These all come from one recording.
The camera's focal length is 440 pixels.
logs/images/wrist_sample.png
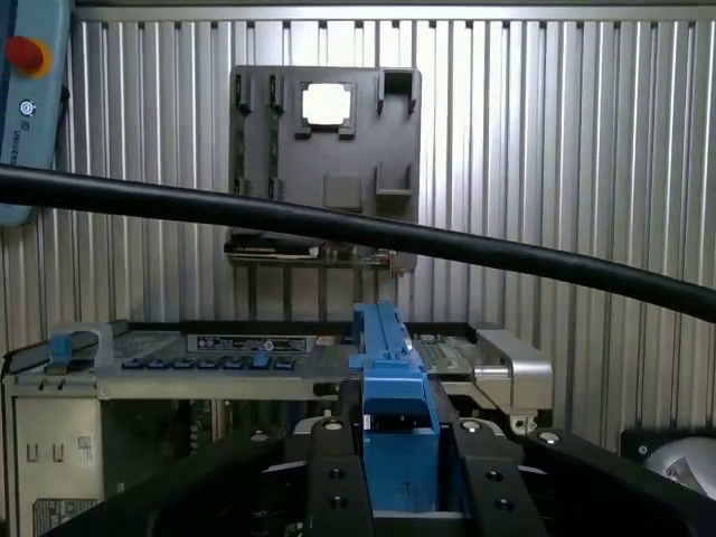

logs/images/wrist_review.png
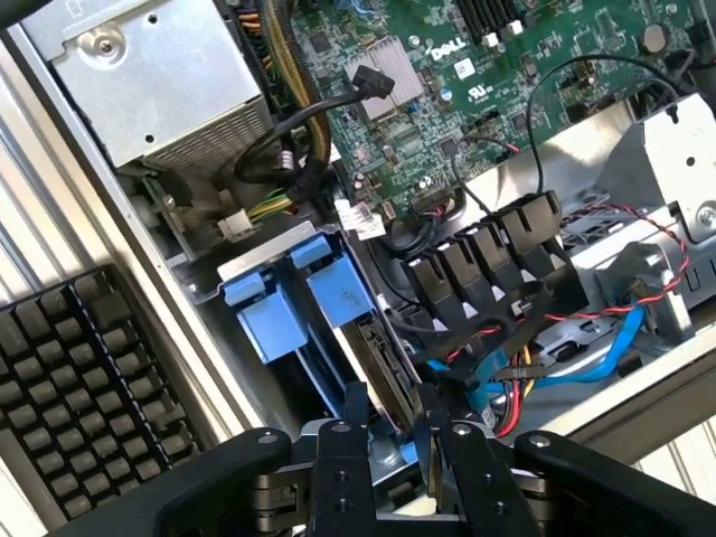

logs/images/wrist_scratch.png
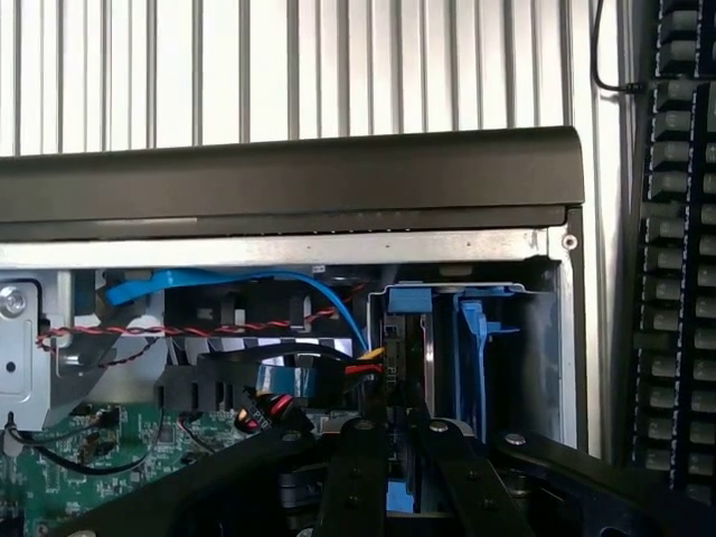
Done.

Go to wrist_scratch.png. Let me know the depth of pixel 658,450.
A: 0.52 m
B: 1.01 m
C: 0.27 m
C
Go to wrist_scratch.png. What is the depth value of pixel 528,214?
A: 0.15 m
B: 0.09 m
A
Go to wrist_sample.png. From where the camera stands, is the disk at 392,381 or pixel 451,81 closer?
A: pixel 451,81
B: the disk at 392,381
B
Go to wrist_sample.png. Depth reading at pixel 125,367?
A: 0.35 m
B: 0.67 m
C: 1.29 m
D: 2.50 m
A
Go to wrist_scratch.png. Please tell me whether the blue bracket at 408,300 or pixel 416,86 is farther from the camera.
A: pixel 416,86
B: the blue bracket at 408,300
A
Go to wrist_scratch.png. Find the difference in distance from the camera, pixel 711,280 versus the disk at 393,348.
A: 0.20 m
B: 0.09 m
B
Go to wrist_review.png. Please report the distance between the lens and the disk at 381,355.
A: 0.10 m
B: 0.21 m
B
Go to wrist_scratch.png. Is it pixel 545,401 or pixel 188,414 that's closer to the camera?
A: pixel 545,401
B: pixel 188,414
A
